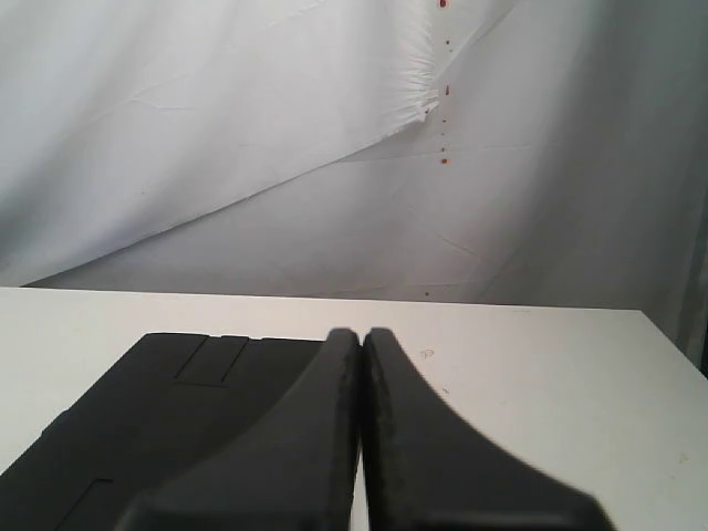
Operator: What's the camera's distance to the surface at [52, 391]?
Options: 77.1 cm | 115.4 cm | 51.6 cm
Robot: 51.6 cm
Operator: What's the camera's distance to the case @ [166, 408]?
Options: 40.6 cm | 71.9 cm
Robot: 40.6 cm
Operator: What's the camera's distance to the surface at [96, 40]?
Options: 86.6 cm | 186.2 cm
Robot: 86.6 cm
